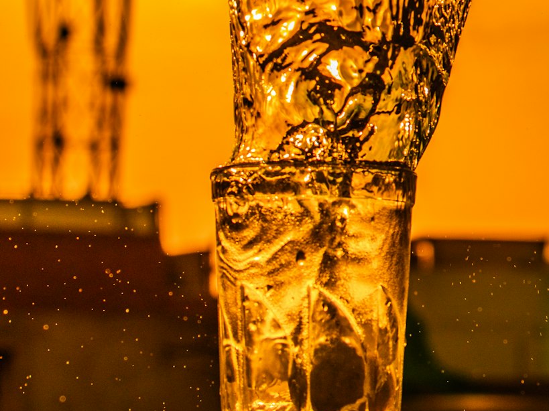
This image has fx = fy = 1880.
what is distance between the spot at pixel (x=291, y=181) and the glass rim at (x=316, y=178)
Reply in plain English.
In the real scene, the spot at pixel (x=291, y=181) and the glass rim at (x=316, y=178) are separated by 0.008 m, point to point.

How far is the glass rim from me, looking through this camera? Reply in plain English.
From the lens, the glass rim is about 0.574 m away.

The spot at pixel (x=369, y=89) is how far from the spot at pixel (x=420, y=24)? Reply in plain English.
distance from the spot at pixel (x=420, y=24) to the spot at pixel (x=369, y=89) is roughly 0.035 m

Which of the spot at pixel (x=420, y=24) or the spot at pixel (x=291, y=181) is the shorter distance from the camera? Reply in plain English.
Of the two, the spot at pixel (x=420, y=24) and the spot at pixel (x=291, y=181), the one nearest the camera is the spot at pixel (x=291, y=181).

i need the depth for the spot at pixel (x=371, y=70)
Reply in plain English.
Relative to the camera, the spot at pixel (x=371, y=70) sits at a depth of 0.653 m.

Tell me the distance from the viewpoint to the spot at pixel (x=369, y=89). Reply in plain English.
Seen from the camera, the spot at pixel (x=369, y=89) lies at a depth of 0.652 m.

